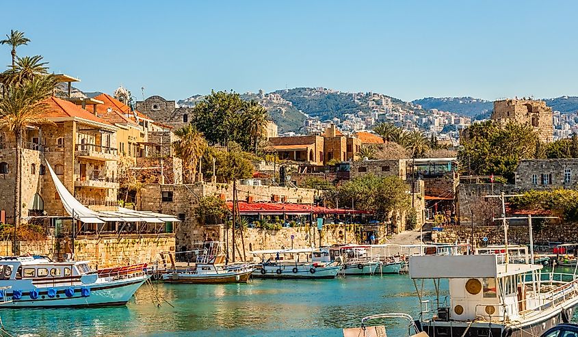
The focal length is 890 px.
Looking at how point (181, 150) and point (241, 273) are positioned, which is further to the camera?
point (181, 150)

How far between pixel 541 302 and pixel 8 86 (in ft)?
128

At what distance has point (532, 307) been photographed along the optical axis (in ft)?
103

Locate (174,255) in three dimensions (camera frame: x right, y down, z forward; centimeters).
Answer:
(-789, 601, 6119)

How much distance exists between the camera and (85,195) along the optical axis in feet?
200

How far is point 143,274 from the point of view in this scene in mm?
45812

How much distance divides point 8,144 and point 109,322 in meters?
21.8

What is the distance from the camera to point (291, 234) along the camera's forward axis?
70.3 metres

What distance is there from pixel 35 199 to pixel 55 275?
584 inches

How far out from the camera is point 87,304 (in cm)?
4291

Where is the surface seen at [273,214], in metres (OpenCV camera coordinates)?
(-1.17, 3.56, 69.19)

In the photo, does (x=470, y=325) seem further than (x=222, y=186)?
No

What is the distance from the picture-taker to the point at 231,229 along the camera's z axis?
64.8 metres

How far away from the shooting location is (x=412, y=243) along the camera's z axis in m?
75.7

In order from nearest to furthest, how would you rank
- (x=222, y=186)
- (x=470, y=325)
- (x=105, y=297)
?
1. (x=470, y=325)
2. (x=105, y=297)
3. (x=222, y=186)

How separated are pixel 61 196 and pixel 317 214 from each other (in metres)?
25.9

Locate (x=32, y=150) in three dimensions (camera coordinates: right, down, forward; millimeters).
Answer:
(-16453, -1185, 57188)

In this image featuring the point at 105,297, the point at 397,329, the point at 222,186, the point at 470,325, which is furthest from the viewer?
the point at 222,186

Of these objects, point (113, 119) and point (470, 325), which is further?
point (113, 119)

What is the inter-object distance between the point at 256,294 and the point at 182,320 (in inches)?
426

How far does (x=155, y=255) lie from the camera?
196ft

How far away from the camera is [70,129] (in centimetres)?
5922

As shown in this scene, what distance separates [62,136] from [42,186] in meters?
4.07
